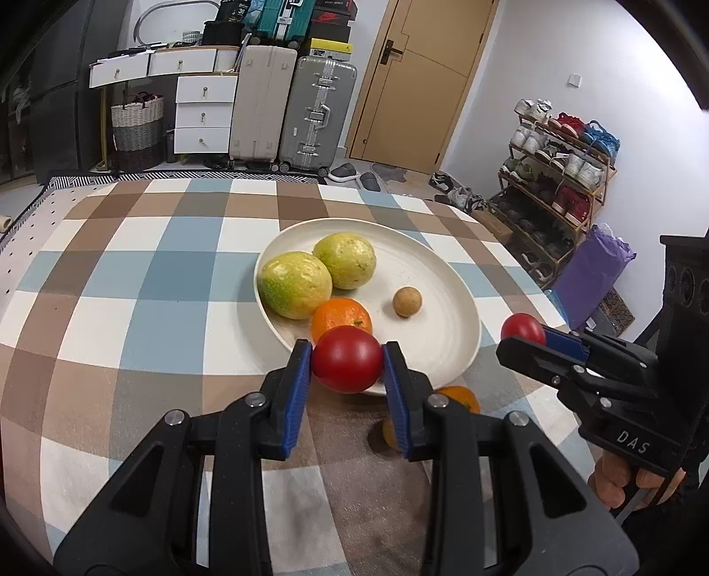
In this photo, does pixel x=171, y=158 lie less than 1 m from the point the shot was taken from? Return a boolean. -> false
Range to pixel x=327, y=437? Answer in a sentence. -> Pixel x=327, y=437 appears at a camera distance of 0.17 m.
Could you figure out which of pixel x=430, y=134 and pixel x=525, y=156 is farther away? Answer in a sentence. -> From the camera's viewpoint, the farther of pixel x=430, y=134 and pixel x=525, y=156 is pixel x=430, y=134.
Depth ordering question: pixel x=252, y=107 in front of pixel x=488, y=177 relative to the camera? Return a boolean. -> true
